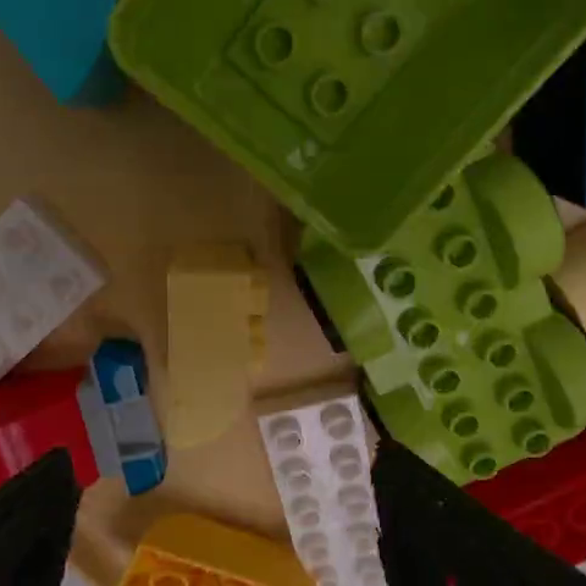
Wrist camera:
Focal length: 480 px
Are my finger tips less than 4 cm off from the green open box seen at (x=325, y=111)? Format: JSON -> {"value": false}
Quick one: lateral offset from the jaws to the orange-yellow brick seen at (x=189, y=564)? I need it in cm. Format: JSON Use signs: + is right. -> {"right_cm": -1.2}
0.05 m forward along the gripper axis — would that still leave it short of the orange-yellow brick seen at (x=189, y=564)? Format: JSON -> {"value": false}
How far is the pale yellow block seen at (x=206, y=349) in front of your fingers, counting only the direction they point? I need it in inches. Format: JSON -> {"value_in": 1.2}
